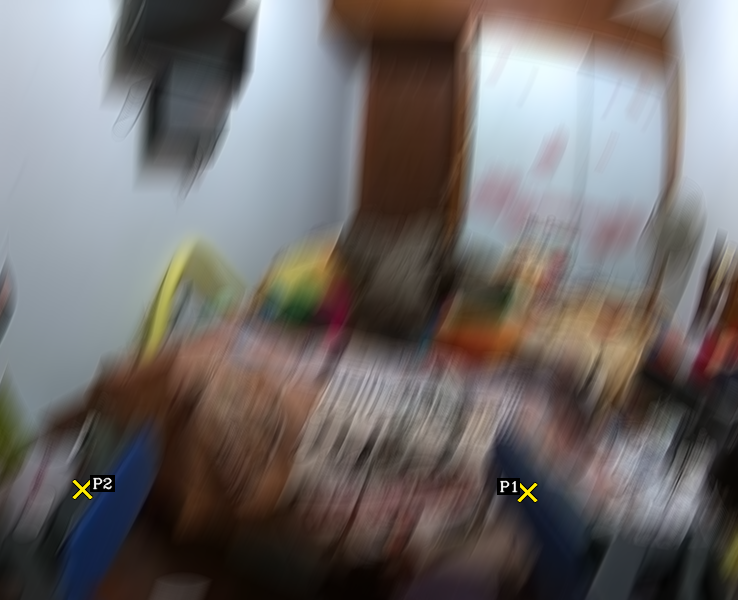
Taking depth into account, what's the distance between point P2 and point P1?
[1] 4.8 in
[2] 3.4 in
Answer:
[1] 4.8 in
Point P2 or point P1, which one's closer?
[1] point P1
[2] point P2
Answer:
[2] point P2
